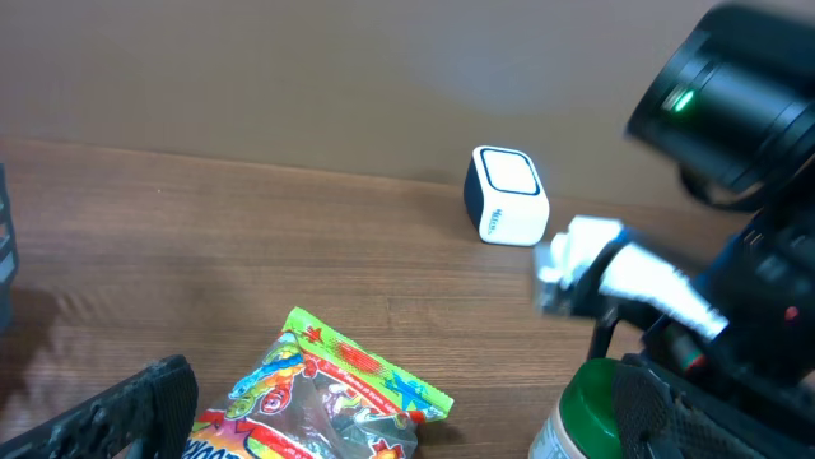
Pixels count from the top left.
Prompt: whats the distance gripper tips -> the packet
Tell me briefly.
Response: The gap between the jaw tips and the packet is about 193 mm.

